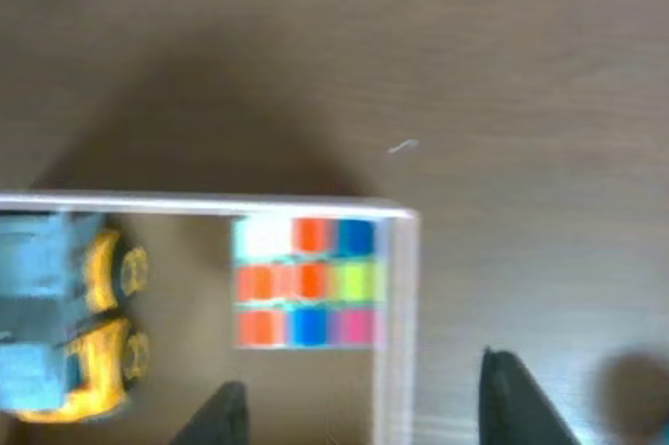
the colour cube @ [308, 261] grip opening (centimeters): 6.3
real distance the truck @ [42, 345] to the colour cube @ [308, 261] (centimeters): 11.4
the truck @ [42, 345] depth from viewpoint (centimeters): 22.1
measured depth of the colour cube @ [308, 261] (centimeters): 23.7
